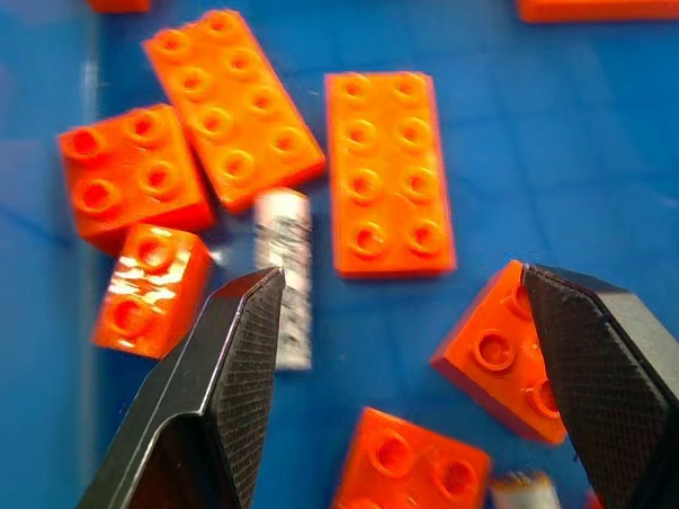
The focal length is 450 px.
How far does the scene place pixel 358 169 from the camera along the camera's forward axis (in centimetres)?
12.4

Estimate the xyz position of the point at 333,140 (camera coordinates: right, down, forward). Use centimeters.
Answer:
(-0.2, -3.3, 12.8)

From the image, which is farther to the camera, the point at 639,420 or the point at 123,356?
the point at 123,356

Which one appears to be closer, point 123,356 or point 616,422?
point 616,422

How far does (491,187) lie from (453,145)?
0.018m

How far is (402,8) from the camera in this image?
16.0 cm

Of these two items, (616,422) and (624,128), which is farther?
(624,128)

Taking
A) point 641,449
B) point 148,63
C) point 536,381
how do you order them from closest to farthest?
point 641,449 < point 536,381 < point 148,63

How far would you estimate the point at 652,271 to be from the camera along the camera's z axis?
13.3 centimetres

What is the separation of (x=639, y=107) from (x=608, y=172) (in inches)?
1.18

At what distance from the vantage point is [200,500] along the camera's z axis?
6.3 cm

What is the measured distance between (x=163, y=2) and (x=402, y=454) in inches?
6.48

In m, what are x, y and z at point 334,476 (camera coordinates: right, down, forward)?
(-0.001, 0.056, 0.112)

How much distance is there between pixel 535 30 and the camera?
6.30 inches

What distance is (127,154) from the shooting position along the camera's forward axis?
0.120 meters

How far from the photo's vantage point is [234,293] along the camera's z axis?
0.264 feet

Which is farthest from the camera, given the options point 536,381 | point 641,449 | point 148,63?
point 148,63

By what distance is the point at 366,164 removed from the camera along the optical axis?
12.5 cm

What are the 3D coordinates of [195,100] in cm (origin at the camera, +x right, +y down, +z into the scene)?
(-4.3, -4.6, 13.2)

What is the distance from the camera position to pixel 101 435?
113mm

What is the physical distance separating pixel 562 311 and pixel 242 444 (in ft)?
0.205

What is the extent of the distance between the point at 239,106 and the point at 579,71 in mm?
119

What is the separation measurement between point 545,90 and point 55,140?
161mm
